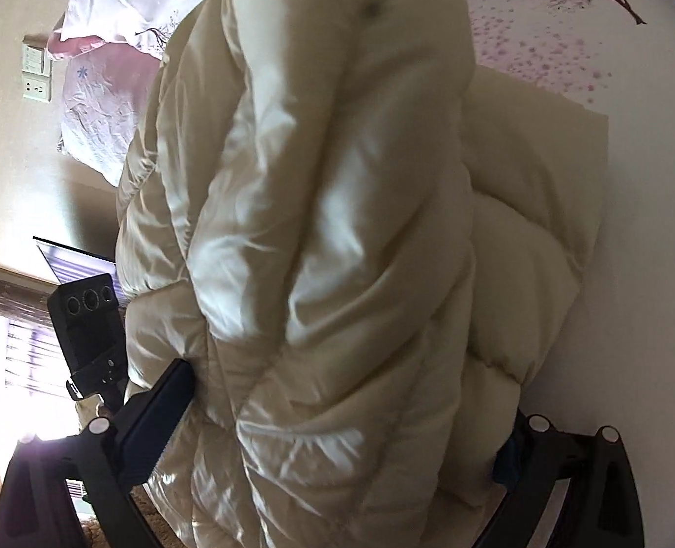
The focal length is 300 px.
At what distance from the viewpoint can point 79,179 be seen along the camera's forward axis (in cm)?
61.9

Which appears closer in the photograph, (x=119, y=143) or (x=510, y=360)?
(x=510, y=360)

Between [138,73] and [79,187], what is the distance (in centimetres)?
63.9

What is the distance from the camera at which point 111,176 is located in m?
0.477

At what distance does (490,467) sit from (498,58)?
7.33 inches

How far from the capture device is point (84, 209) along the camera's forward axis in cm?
75.0

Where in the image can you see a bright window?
(25, 360)

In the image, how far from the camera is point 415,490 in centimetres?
6.2

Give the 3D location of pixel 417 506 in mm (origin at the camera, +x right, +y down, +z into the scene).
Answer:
(23, 64, 63)

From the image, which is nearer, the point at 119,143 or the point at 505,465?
the point at 505,465

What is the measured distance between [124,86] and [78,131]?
196 mm

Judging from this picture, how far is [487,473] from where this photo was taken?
0.067m

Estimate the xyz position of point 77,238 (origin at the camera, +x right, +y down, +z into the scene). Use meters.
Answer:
(-1.011, -0.145, 0.844)

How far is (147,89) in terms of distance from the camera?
308mm

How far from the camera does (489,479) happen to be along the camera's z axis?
2.66 inches

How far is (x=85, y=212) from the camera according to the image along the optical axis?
2.513 feet
